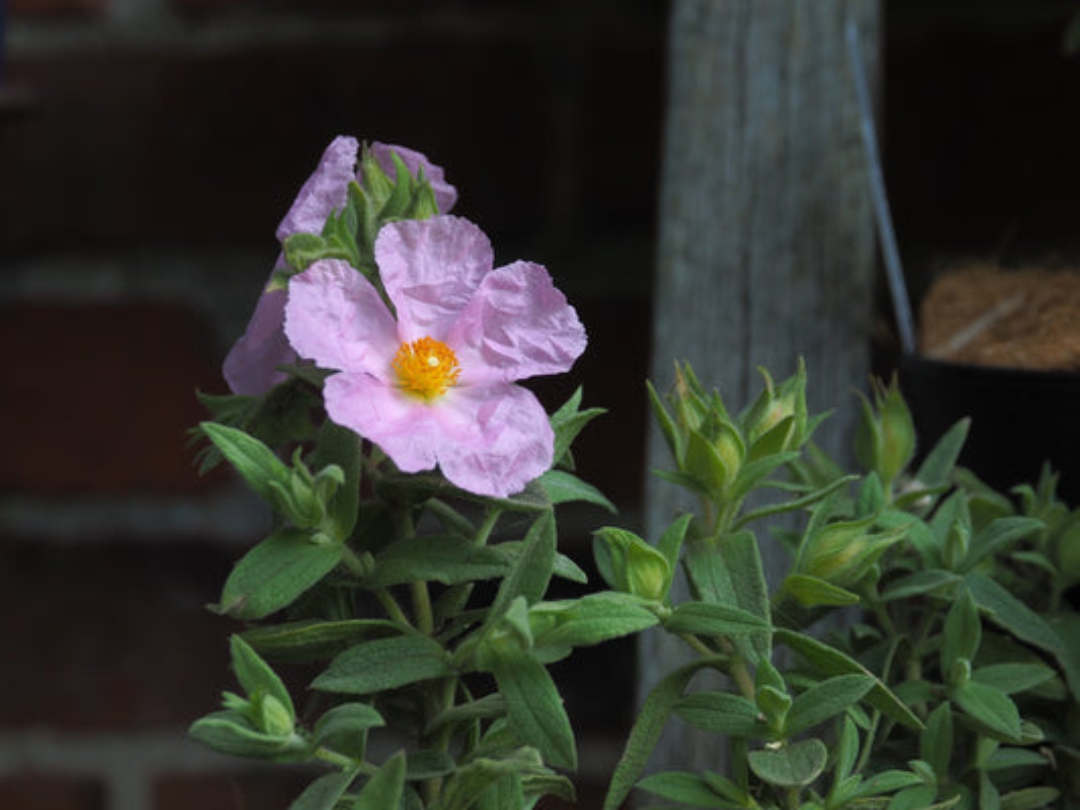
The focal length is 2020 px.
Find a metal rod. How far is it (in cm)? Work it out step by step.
Pixel: (880, 197)
Edges: (847, 23), (908, 351)
Span in the image = sqrt((908 - 847)^2 + (351 - 23)^2) = 334 px
True span ≈ 7.7 cm
Distance = focal length * true span / span in the image = 2020 * 7.7 / 334 = 46.6 cm
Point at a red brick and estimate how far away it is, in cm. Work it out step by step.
Pixel: (608, 391)
Edges: (608, 296), (610, 499)
Span in the image = sqrt((610 - 608)^2 + (499 - 296)^2) = 203 px
True span ≈ 6.5 cm
Distance = focal length * true span / span in the image = 2020 * 6.5 / 203 = 64.7 cm
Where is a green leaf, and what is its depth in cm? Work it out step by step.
Pixel: (315, 636)
Edges: (248, 642), (400, 628)
Span in the image = sqrt((400 - 248)^2 + (642 - 628)^2) = 153 px
True span ≈ 2.6 cm
Distance = focal length * true span / span in the image = 2020 * 2.6 / 153 = 34.3 cm
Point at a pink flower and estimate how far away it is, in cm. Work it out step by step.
Pixel: (438, 353)
Edges: (317, 262), (552, 438)
Span in the image = sqrt((552 - 317)^2 + (438 - 262)^2) = 294 px
True span ≈ 5.1 cm
Distance = focal length * true span / span in the image = 2020 * 5.1 / 294 = 35.0 cm
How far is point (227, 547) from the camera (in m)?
0.680
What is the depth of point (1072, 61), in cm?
61.1
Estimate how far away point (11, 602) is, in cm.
69.3
